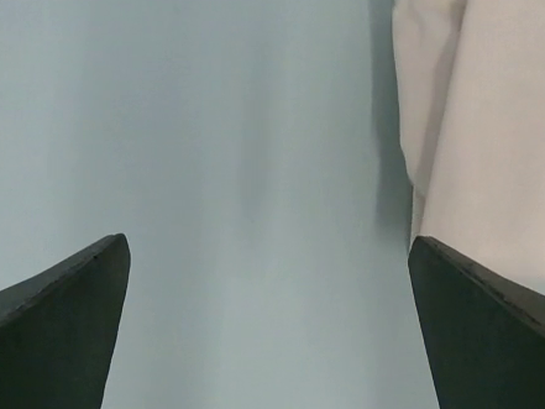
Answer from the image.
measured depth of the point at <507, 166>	36.3 centimeters.
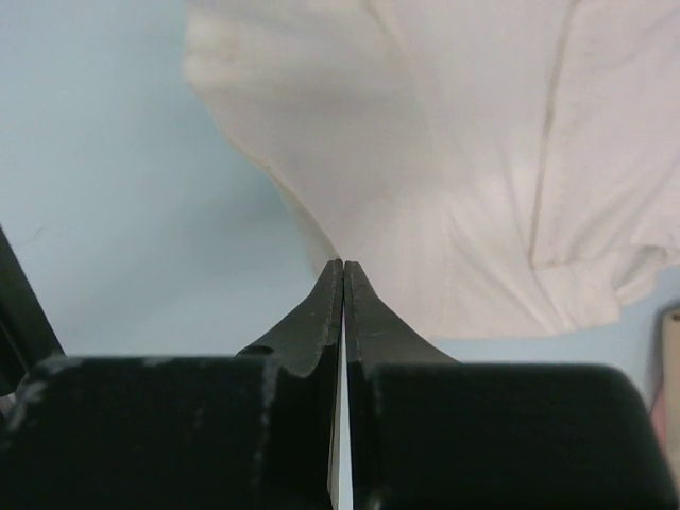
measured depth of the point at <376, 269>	27.4 centimeters.
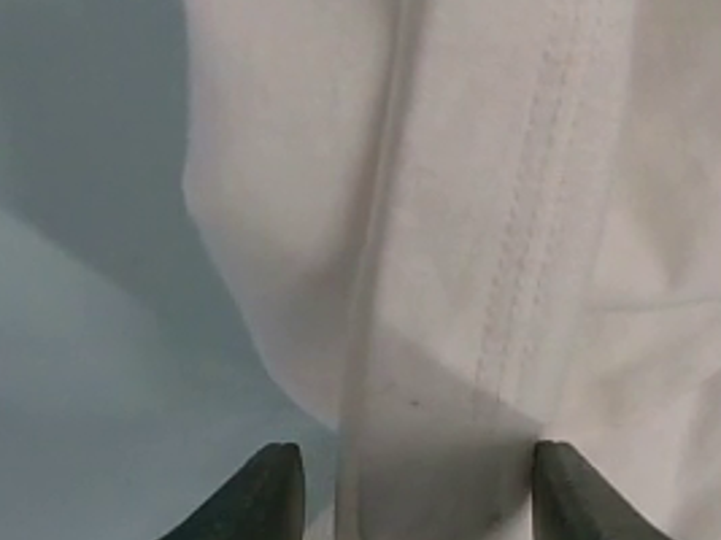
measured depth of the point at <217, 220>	12.7 centimeters.
